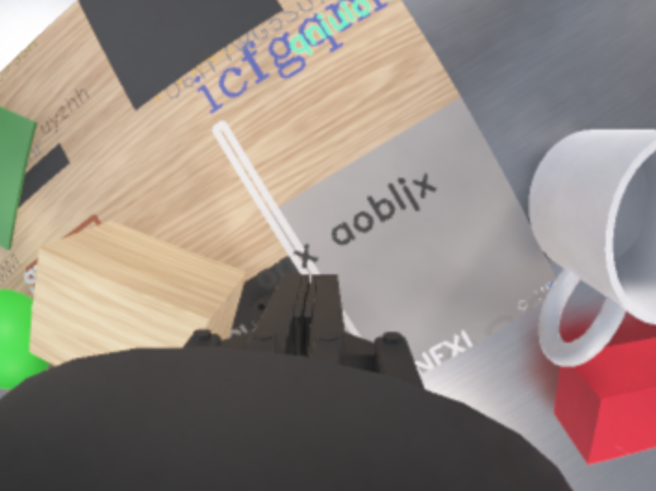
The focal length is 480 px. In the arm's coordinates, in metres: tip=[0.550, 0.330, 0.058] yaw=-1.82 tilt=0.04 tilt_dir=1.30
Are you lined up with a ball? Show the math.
Ball: pixel (0, 338)
Where the gripper would land: (321, 257)
Offset right in the picture: about -0.161 m
Offset up in the picture: about -0.037 m
Picture right, in the arm's axes = (cos(yaw), sin(yaw)) = (cos(-1.82), sin(-1.82)) = (-0.247, -0.969)
Picture up, in the arm's axes = (-sin(yaw), cos(yaw)) = (0.969, -0.247)
Move = offset right * picture right + offset up * picture up = -0.161 * (-0.247, -0.969) + (-0.037) * (0.969, -0.247) = (0.004, 0.165) m
Goal = tip + move = (0.550, 0.330) + (0.004, 0.165) = (0.554, 0.495) m
Distance to move = sqrt(0.004^2 + 0.165^2) = 0.165 m
Lined up (within 0.02 m)? 0.165 >= 0.02, so no
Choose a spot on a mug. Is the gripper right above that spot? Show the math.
Mug: pixel (655, 228)
Where the gripper would land: (321, 257)
Offset right in the picture: about 0.171 m
Offset up in the picture: about 0.016 m
Picture right, in the arm's axes = (cos(yaw), sin(yaw)) = (cos(-1.82), sin(-1.82)) = (-0.247, -0.969)
Picture up, in the arm's axes = (-sin(yaw), cos(yaw)) = (0.969, -0.247)
Move = offset right * picture right + offset up * picture up = 0.171 * (-0.247, -0.969) + 0.016 * (0.969, -0.247) = (-0.027, -0.170) m
Goal = tip + move = (0.550, 0.330) + (-0.027, -0.170) = (0.523, 0.160) m
Distance to move = sqrt((-0.027)^2 + (-0.170)^2) = 0.172 m
Lined up (within 0.02 m)? 0.172 >= 0.02, so no
